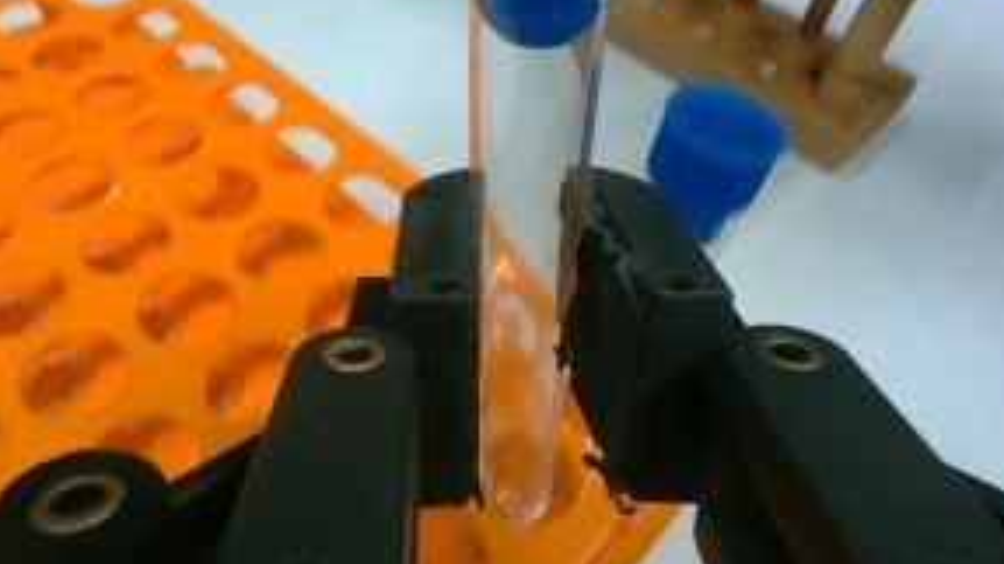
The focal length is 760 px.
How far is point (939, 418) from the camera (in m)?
0.206
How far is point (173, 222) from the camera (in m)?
0.160
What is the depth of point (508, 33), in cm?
6.6
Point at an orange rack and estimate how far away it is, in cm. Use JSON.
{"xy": [50, 211], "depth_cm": 16.0}
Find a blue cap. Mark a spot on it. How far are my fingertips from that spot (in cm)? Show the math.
Where the fingertips would meet: pixel (519, 262), depth ~ 11.4 cm
Blue cap: pixel (718, 145), depth ~ 9.9 cm
Ahead = object depth - fingertip depth = 9.9 - 11.4 = -1.5 cm
Right of the fingertips ~ 2.5 cm
Down from the fingertips ~ -1.6 cm
Total distance = sqrt(ahead**2 + right**2 + down**2) = sqrt((-1.5)**2 + 2.5**2 + (-1.6)**2) = 3.3 cm
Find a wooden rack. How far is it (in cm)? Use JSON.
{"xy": [708, 29], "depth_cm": 31.2}
